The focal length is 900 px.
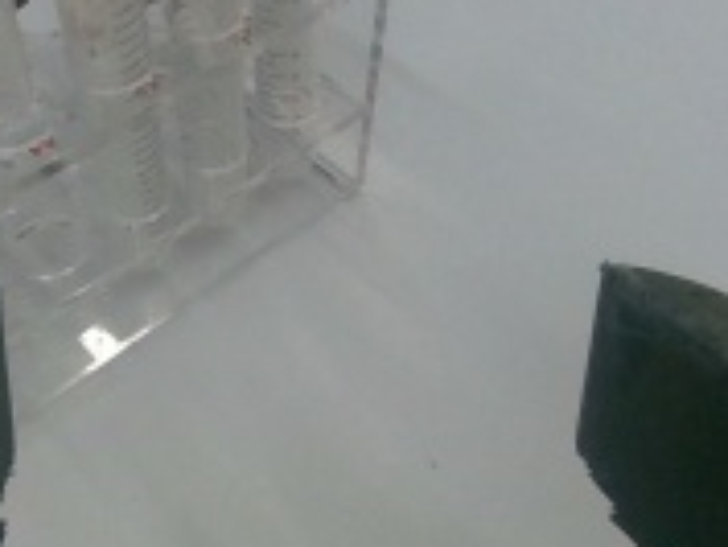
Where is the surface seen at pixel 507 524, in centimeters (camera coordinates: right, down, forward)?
(3.1, 5.5, 19.7)

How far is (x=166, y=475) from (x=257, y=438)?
2.2 cm

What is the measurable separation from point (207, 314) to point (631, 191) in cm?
12.3

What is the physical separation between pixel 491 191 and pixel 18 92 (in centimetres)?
13.6

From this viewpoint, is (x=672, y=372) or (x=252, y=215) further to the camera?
(x=252, y=215)

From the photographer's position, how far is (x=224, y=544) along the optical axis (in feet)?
0.61

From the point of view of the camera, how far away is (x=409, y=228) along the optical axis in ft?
0.81

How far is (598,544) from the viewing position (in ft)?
0.64

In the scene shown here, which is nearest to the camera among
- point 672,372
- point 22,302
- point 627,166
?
point 672,372

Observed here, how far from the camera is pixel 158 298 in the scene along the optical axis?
0.22 metres

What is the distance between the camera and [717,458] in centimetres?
8.3

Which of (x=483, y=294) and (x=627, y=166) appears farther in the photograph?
(x=627, y=166)

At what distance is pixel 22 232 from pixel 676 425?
5.42 inches

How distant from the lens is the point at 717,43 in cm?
30.8

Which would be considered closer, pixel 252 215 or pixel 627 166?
pixel 252 215

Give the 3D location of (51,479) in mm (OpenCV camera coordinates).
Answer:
(-70, 46, 192)

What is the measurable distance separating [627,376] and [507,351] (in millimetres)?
131

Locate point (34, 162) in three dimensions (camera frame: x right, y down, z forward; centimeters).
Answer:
(-6.1, -2.1, 16.1)

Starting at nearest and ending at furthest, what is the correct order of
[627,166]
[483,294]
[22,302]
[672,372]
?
[672,372], [22,302], [483,294], [627,166]

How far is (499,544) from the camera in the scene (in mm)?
193

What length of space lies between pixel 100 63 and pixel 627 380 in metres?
0.12

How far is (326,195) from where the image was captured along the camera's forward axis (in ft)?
0.83

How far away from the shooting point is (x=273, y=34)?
20.1cm
